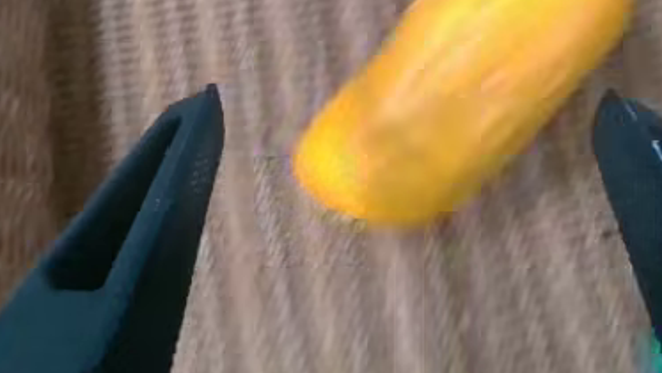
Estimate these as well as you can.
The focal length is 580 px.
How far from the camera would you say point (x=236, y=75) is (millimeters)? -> 236
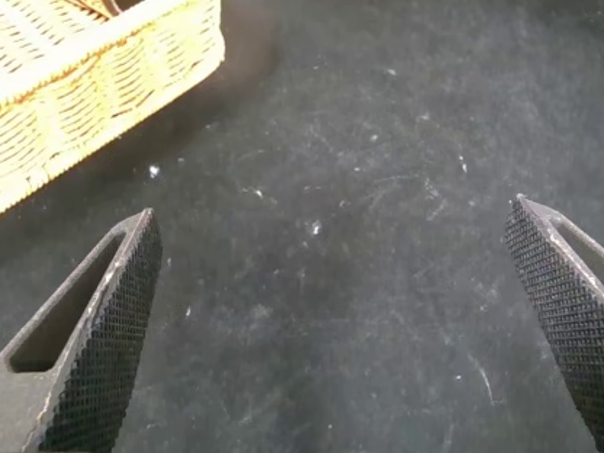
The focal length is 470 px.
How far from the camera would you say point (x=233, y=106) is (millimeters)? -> 270
